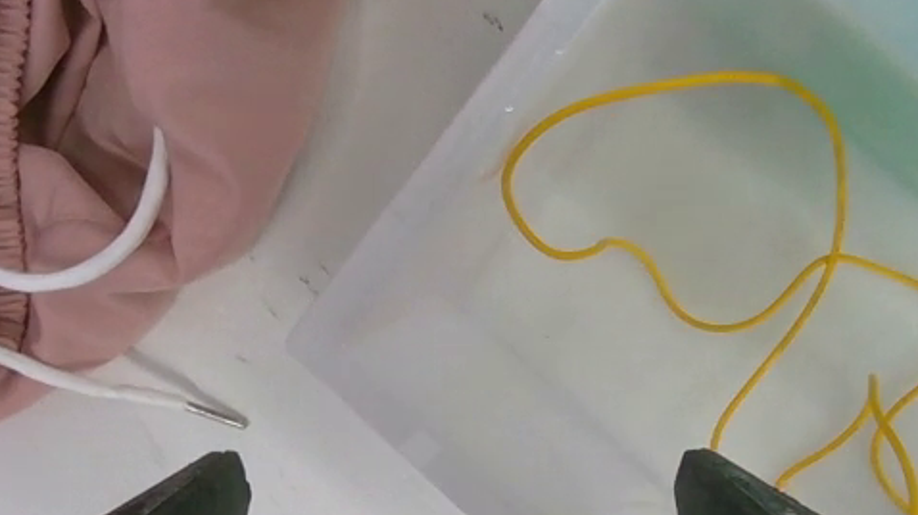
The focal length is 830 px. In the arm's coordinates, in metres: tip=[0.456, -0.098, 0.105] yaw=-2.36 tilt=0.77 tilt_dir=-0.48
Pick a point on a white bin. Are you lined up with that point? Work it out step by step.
White bin: pixel (515, 364)
Spot straight below the gripper: (555, 380)
Error right in the picture: about -0.011 m
Error up in the picture: about 0.004 m
Picture right, in the arm's axes = (cos(yaw), sin(yaw)) = (cos(-2.36), sin(-2.36)) = (-0.710, -0.704)
Picture up, in the arm's axes = (-sin(yaw), cos(yaw)) = (0.704, -0.710)
Move = error right * picture right + error up * picture up = -0.011 * (-0.710, -0.704) + 0.004 * (0.704, -0.710) = (0.011, 0.005) m
Goal = tip + move = (0.456, -0.098) + (0.011, 0.005) = (0.467, -0.093) m
Length of the move = sqrt(0.011^2 + 0.005^2) = 0.012 m
Lined up (within 0.02 m)? 0.012 < 0.02, so yes
